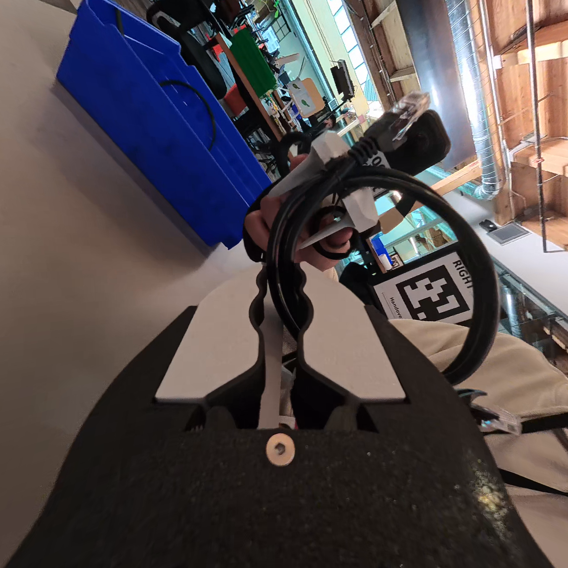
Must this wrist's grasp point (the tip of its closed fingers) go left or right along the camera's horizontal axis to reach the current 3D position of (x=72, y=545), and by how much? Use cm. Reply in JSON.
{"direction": "left", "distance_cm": 3.2}

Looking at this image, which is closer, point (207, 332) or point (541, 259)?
point (207, 332)

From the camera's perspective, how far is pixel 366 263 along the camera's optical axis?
2337mm

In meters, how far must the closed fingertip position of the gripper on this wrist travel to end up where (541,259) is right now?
5.014

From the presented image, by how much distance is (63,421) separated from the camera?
0.161 metres

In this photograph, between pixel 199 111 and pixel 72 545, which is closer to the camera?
pixel 72 545

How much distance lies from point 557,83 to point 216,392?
15.721 ft

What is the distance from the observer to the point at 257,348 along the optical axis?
7.6 cm

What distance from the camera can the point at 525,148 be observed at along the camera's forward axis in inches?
130.55

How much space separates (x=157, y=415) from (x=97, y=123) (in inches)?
15.88

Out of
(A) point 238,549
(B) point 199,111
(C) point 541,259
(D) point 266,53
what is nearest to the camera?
(A) point 238,549

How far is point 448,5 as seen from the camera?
8.211 feet

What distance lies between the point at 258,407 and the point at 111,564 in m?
0.308

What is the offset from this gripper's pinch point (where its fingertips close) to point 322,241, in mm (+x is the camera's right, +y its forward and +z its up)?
(36, 72, 29)

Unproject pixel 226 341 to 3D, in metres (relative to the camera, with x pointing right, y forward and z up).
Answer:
(-0.019, 0.079, -0.019)

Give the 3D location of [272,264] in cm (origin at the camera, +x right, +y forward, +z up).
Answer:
(-0.6, 12.9, 1.0)

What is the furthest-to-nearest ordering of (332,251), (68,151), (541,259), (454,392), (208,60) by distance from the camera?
(541,259) → (208,60) → (68,151) → (332,251) → (454,392)

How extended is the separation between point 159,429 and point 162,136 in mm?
353

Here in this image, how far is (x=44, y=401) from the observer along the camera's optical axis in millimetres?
157

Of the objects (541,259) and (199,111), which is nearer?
(199,111)

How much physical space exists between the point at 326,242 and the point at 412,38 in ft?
14.677

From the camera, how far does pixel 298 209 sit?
0.124m

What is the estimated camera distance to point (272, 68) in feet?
6.919

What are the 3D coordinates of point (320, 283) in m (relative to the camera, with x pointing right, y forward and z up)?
(0.017, 0.108, 0.000)

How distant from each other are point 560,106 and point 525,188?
1.209 meters

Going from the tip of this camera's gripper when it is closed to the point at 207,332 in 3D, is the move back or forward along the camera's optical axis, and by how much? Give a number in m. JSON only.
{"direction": "back", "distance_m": 0.061}

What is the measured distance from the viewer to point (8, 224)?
0.184 metres
